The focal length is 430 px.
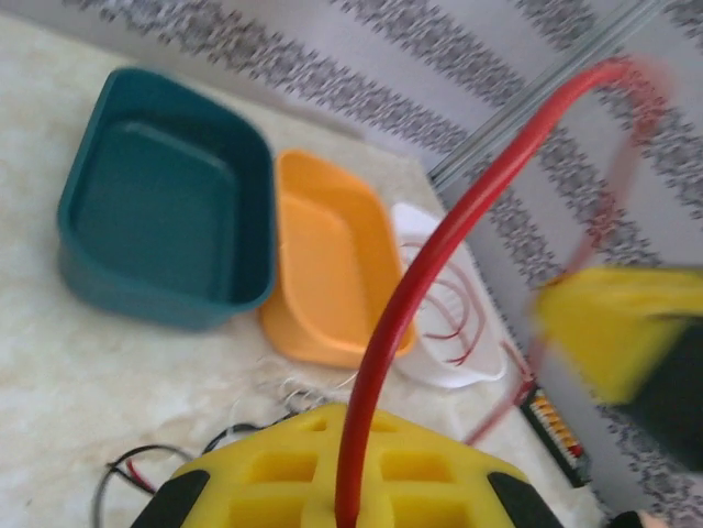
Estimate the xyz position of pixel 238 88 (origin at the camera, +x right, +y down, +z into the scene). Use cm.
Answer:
(-14.3, -24.3, 58.3)

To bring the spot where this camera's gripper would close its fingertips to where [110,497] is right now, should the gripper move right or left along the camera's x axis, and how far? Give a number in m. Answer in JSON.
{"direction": "left", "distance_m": 0.148}

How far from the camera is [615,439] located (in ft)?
2.261

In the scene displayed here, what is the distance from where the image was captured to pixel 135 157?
41.9cm

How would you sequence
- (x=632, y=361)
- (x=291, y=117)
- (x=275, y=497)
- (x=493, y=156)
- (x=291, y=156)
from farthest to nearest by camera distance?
(x=493, y=156) > (x=291, y=117) > (x=291, y=156) > (x=632, y=361) > (x=275, y=497)

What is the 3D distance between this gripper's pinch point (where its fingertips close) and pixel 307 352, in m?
0.305

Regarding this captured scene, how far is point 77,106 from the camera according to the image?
41.1 cm

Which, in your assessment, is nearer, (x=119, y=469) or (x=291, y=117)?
(x=119, y=469)

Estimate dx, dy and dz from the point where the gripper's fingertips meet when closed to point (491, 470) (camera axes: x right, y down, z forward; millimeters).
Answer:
(21, -4, -29)

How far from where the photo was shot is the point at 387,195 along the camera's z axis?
71.9 cm

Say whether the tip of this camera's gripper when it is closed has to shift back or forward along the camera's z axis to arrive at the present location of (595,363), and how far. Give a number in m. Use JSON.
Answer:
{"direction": "forward", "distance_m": 0.043}

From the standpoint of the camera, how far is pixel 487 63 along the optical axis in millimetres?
706

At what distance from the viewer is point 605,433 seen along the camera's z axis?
700mm

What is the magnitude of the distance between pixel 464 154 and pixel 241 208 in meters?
0.579

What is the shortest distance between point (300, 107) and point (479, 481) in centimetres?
65.5

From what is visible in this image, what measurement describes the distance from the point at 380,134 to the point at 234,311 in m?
0.544

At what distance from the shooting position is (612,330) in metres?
0.133

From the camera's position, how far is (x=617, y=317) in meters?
0.132

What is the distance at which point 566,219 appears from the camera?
29.92 inches

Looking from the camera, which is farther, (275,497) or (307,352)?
(307,352)

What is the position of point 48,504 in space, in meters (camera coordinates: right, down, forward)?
(-0.172, 0.138, 0.249)

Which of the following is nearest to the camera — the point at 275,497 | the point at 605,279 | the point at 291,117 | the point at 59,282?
the point at 275,497

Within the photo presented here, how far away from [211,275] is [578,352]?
332 mm

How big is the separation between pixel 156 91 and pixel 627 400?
1.466 ft

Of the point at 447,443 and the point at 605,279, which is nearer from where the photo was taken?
the point at 447,443

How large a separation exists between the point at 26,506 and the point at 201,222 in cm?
26.3

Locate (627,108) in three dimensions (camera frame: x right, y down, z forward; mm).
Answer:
(462, -259, 695)
